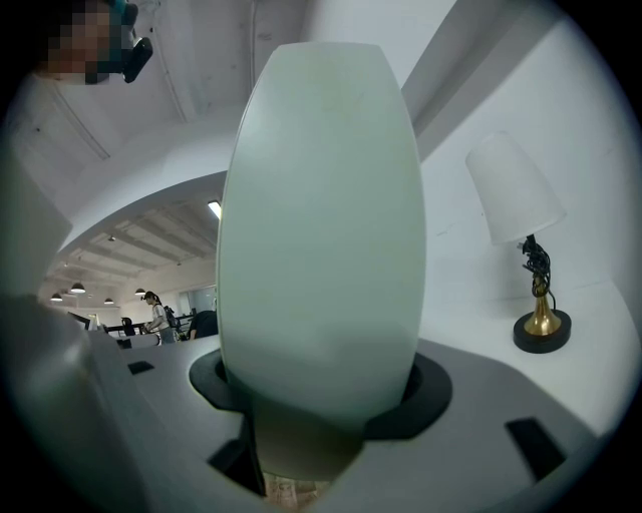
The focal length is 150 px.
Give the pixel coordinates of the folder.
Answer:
(322, 220)

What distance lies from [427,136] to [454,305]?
0.673 m

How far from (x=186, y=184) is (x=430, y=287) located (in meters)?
1.978

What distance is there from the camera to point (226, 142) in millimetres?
1172

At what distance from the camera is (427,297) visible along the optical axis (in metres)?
0.617

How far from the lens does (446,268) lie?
1.652 feet

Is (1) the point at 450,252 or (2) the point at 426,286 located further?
(2) the point at 426,286

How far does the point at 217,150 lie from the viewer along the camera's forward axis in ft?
3.717

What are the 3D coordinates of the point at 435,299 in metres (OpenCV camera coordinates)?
(0.522, 0.205, 0.571)

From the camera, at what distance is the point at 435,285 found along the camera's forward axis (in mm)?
566

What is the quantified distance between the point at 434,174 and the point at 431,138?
14.0cm

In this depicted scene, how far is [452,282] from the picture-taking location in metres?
0.483

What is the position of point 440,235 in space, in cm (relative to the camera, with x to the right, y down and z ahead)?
(47.8, -7.1, 50.4)

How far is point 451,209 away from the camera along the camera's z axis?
43.4 cm

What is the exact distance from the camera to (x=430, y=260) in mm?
573

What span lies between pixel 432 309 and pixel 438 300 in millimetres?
62
